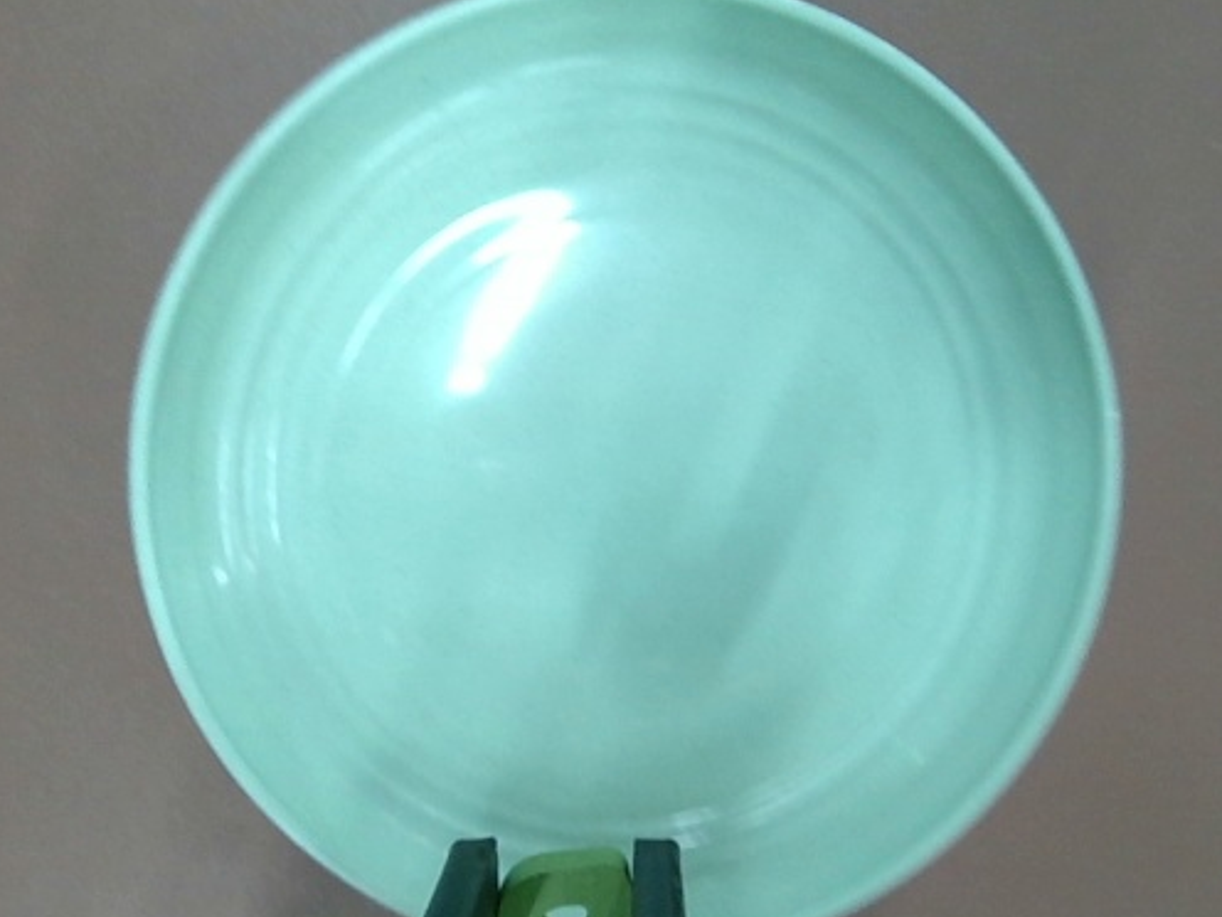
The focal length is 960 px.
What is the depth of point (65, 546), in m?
0.206
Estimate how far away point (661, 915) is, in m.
0.131
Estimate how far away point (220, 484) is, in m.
0.194
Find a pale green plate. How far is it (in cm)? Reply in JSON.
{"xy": [622, 442], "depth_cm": 21.0}
